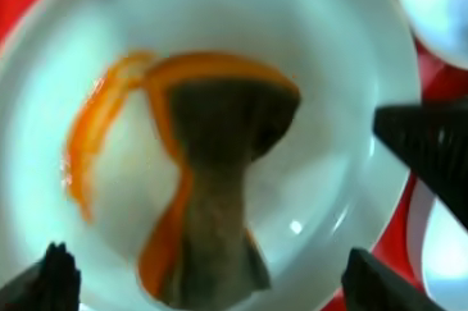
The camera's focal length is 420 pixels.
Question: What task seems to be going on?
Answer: Probably cleaning a dirty plate

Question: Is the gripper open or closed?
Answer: It looks open

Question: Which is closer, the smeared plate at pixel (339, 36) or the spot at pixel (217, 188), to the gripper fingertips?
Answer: spot at pixel (217, 188)

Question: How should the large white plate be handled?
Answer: Hold it gently by the rim and keep it level so the orange smear doesn't spread.

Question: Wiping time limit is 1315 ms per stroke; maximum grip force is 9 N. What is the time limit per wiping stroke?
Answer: The time limit is 1315 ms per stroke.

